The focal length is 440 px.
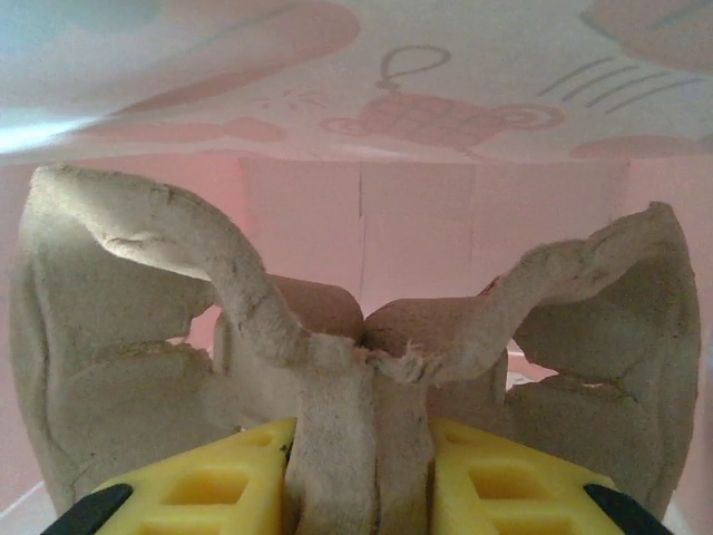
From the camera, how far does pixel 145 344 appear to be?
0.368 feet

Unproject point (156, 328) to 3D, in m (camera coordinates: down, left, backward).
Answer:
(0.014, 0.052, -0.112)

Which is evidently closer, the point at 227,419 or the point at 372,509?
the point at 372,509

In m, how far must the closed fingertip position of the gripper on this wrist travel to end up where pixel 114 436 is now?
0.064

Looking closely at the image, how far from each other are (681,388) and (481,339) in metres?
0.068

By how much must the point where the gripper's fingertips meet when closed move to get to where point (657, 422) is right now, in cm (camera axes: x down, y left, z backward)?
(0.0, -7.0, -0.8)

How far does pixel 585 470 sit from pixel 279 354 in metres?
0.050

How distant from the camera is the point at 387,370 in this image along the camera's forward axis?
2.50 inches

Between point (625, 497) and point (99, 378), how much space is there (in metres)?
0.109

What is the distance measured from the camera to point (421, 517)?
67 mm

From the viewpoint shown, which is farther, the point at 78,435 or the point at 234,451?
the point at 78,435

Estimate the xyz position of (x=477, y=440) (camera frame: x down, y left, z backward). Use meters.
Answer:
(0.030, -0.021, -0.077)

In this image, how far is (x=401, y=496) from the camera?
0.066 meters

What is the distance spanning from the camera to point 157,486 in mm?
63

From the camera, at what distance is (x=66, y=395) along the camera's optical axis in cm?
10.1

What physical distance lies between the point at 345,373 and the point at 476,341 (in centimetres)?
2.0

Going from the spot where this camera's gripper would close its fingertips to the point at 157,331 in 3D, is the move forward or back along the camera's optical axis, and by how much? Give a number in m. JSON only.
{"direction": "forward", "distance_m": 0.020}

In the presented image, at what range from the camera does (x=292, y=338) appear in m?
0.061

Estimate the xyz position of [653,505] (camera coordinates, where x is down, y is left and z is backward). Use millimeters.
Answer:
(55, -71, -103)

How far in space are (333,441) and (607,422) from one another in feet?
0.252

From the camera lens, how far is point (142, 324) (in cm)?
11.0

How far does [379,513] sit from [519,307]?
38 millimetres

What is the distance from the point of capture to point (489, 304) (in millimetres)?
67

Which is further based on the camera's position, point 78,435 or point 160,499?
point 78,435

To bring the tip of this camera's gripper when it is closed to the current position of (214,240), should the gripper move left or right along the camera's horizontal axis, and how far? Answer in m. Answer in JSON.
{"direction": "left", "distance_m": 0.022}
